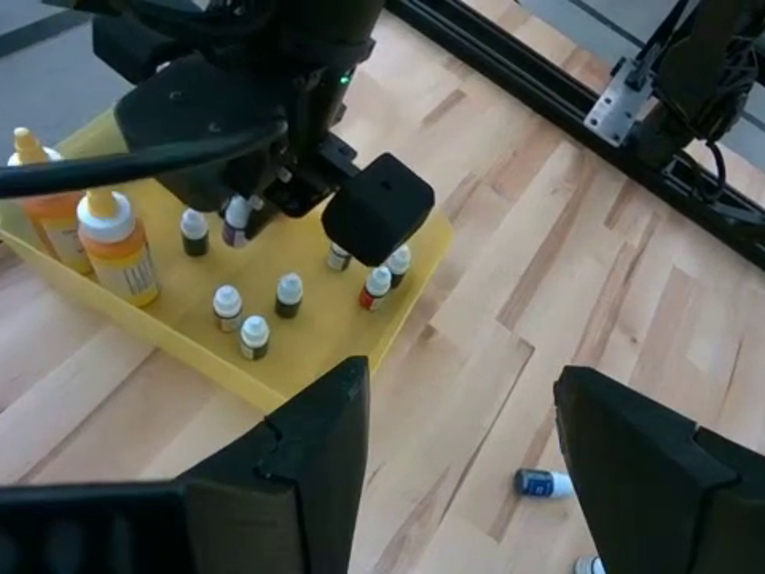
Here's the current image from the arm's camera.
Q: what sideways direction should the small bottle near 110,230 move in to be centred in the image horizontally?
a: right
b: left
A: a
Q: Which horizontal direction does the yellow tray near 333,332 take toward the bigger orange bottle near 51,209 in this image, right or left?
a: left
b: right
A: a
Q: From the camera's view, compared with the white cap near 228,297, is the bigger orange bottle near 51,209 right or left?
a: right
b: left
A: b
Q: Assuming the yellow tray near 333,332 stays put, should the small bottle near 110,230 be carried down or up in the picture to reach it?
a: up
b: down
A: b
